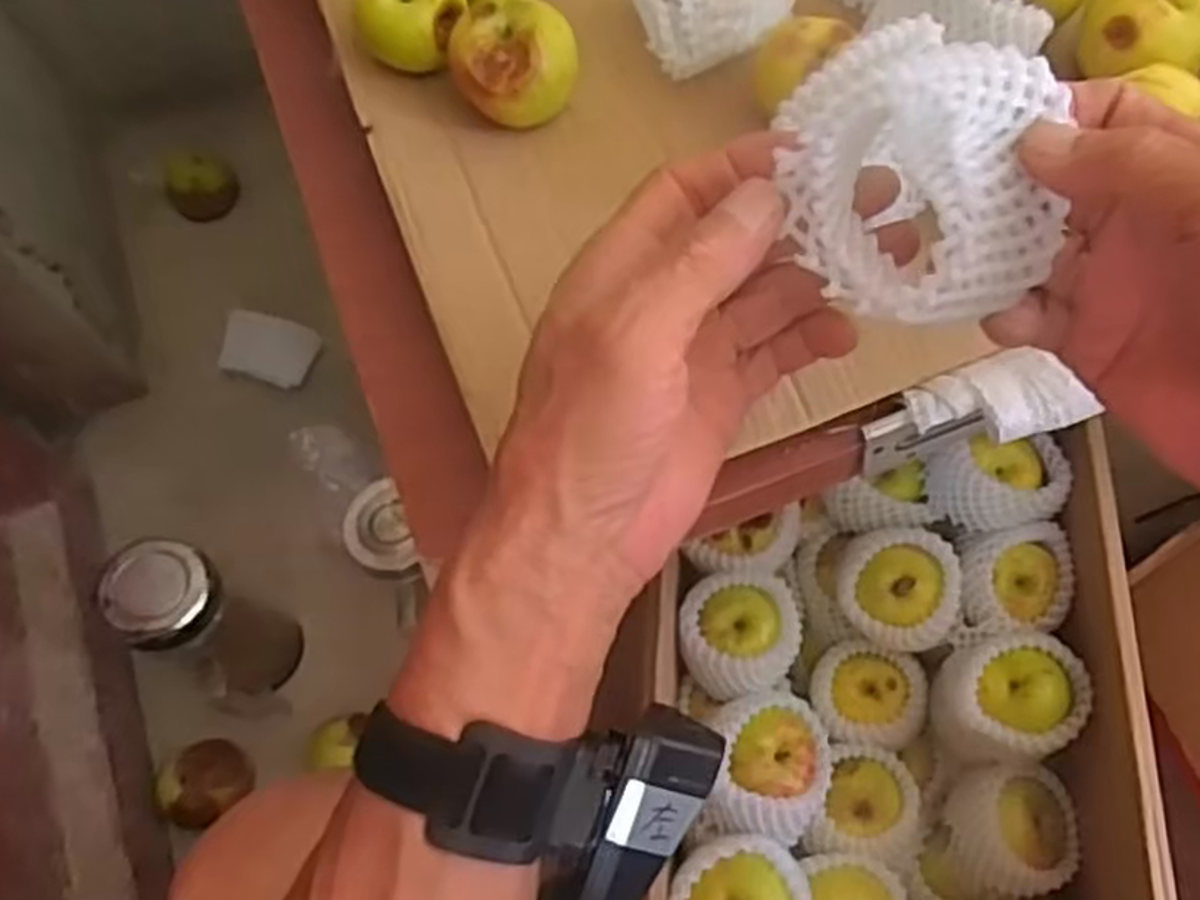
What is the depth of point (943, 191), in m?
0.27
